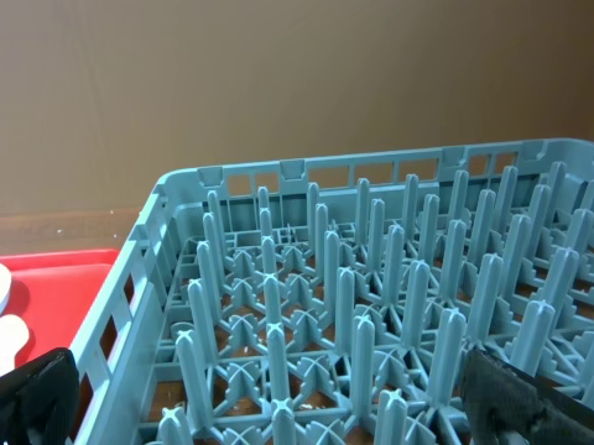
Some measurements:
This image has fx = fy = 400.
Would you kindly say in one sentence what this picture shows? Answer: The picture shows a blue-green plastic rack with rows of upright pegs, with a red surface partly visible to its left and dark gripper fingers at the bottom corners.
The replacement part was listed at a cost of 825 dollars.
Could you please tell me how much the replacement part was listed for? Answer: 825 dollars
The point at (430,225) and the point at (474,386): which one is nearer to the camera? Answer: the point at (474,386)
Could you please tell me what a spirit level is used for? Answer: A spirit level is used to check whether a surface is perfectly horizontal or vertical.
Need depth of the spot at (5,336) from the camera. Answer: 34.4 centimetres
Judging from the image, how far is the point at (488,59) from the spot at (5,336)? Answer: 66.4 centimetres
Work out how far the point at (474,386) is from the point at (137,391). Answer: 24.7 centimetres
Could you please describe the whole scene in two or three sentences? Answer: A blue-green plastic rack with many upright pegs and a lattice base fills most of the view. To its left is part of a red item with white objects on it, and a plain brown surface is behind. The dark tips of a gripper can be seen at the lower left and lower right.
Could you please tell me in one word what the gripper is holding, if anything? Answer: Nothing
